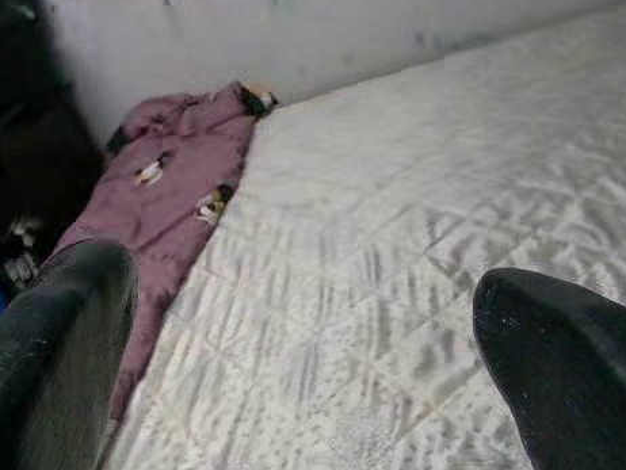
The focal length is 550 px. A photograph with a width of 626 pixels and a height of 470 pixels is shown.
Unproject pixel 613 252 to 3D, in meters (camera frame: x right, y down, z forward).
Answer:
(0.336, 0.020, 0.639)

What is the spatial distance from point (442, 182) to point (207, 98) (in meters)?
0.800

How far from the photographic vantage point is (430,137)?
1.022m

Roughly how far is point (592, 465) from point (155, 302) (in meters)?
0.816

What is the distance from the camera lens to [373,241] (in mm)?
810

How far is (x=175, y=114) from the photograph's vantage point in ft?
4.723

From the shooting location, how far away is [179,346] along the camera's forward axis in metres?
0.764

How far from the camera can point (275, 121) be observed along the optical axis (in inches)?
54.60

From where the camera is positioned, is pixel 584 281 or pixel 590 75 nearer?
pixel 584 281

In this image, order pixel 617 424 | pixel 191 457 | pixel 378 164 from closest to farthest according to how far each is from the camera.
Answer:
pixel 617 424
pixel 191 457
pixel 378 164

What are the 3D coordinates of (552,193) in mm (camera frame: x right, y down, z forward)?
(322, -56, 765)

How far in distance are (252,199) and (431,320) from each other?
51.6cm

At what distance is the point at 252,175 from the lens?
3.793 ft

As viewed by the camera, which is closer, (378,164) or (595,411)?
(595,411)

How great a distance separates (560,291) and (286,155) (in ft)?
3.671

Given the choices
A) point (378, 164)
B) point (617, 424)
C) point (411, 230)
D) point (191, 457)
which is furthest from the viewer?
point (378, 164)

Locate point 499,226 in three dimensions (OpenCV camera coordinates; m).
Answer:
(0.244, -0.010, 0.742)

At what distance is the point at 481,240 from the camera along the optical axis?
2.393 ft

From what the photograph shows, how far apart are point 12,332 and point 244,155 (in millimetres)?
1202

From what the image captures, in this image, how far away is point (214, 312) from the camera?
2.622 ft

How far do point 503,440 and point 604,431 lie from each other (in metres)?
0.468

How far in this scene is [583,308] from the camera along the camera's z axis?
78 mm

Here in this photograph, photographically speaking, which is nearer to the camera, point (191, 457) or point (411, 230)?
point (191, 457)
